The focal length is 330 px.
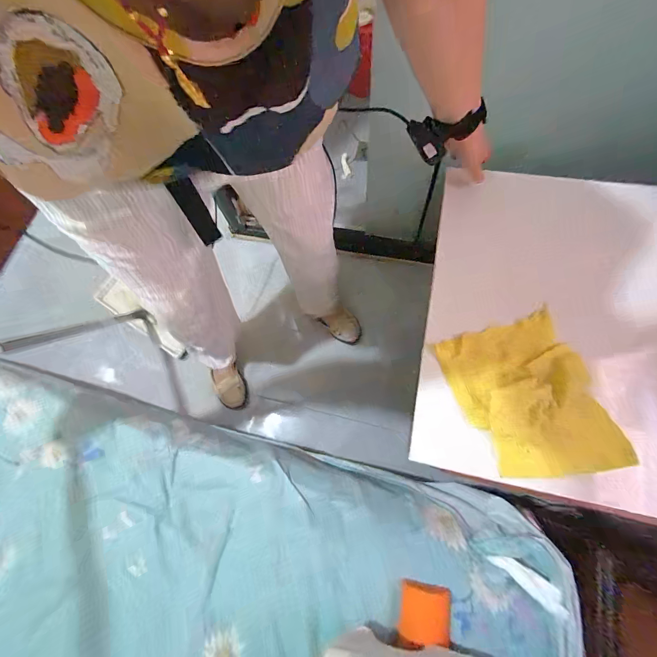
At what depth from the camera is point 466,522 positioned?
0.580m

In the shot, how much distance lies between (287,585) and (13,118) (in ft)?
2.100

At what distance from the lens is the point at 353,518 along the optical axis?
0.591 meters

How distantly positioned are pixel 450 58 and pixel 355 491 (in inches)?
26.49

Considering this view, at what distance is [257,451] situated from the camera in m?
0.670

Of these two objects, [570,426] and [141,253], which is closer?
[570,426]

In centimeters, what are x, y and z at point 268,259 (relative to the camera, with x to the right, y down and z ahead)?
(-21.7, -24.9, 118.6)

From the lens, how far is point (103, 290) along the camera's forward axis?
114.4cm

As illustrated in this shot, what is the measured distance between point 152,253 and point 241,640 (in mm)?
614

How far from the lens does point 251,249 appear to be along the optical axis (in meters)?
1.165

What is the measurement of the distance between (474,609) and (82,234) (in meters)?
0.783

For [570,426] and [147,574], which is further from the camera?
[147,574]

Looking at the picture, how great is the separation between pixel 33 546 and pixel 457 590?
0.740 meters

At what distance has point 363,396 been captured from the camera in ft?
3.596

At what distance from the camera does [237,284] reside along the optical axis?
115.2 cm

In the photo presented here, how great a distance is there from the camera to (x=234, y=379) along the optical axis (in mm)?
1046

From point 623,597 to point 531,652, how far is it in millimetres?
147

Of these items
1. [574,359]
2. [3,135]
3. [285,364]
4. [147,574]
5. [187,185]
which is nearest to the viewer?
[3,135]

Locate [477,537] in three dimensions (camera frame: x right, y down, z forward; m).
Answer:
(0.250, 0.350, 0.553)

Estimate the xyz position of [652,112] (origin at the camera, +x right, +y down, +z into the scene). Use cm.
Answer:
(48.1, -32.2, 49.1)

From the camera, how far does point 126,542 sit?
1.879 feet

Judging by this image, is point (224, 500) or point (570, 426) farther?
point (224, 500)

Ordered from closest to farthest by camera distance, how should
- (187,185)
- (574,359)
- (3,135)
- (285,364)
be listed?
(3,135) < (187,185) < (574,359) < (285,364)
